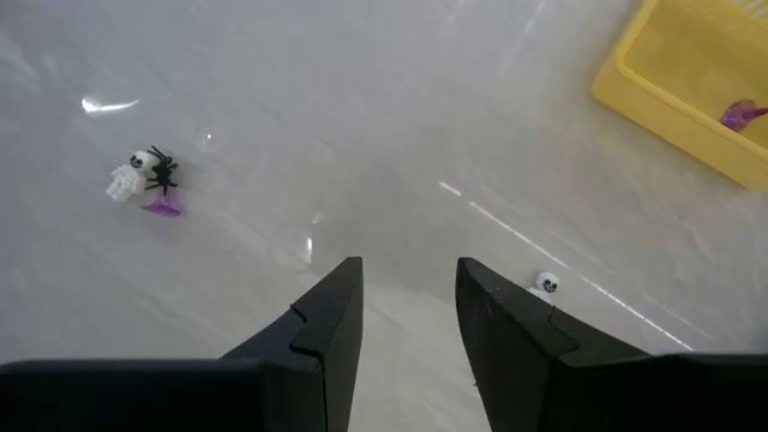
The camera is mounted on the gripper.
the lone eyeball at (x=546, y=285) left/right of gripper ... right
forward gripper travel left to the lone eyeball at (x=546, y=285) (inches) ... 4.8
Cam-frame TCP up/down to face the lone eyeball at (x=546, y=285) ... down
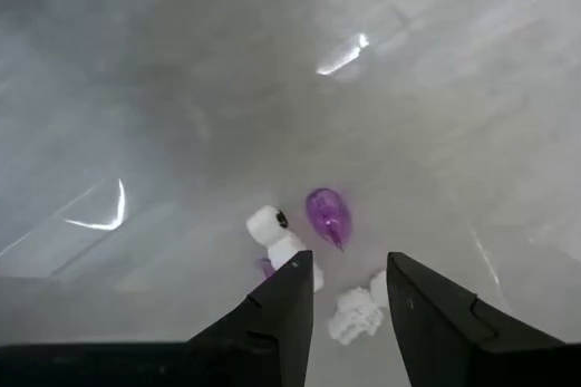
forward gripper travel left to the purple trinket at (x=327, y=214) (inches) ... 1.2
